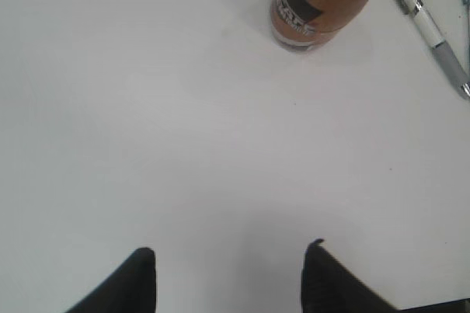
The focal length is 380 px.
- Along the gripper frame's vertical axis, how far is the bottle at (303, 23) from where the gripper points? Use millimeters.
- up by 74mm
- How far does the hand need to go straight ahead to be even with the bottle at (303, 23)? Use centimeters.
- 18.1cm
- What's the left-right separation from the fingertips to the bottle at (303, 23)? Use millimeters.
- right by 52mm
